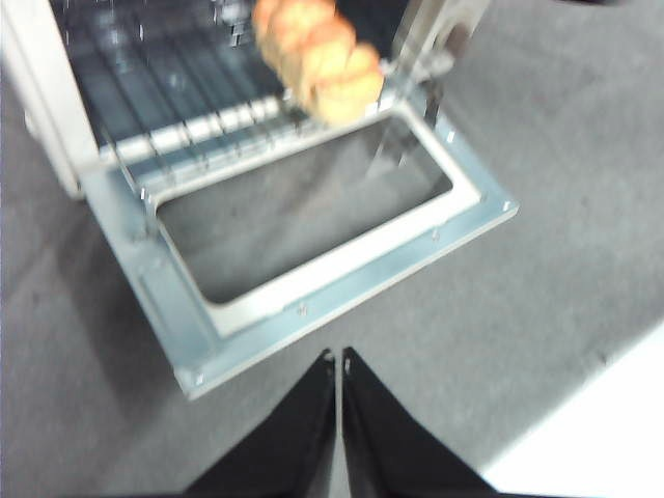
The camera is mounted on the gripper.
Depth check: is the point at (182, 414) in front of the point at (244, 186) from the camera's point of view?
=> yes
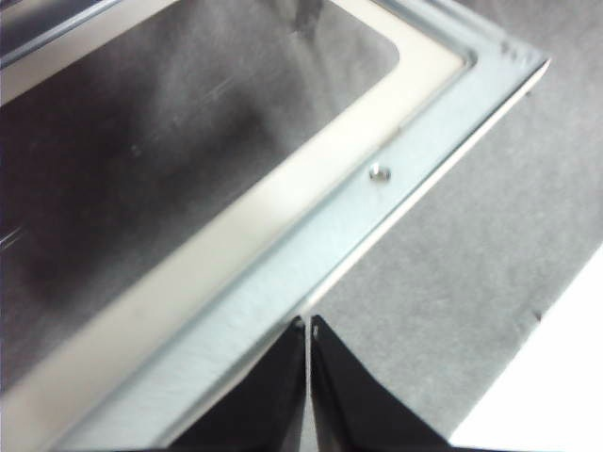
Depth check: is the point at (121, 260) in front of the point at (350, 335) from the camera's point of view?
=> yes
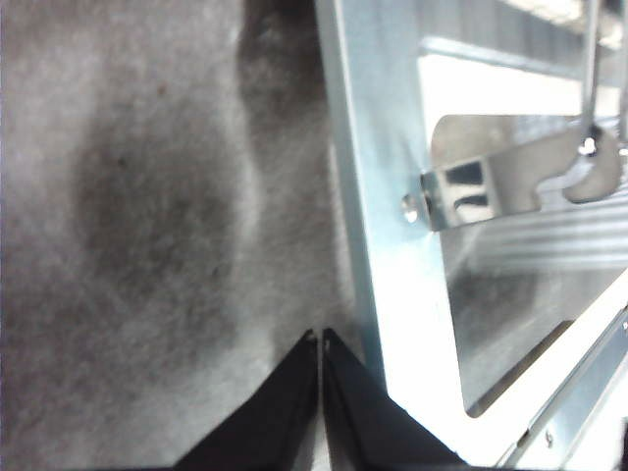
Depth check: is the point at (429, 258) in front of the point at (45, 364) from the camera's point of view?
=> no
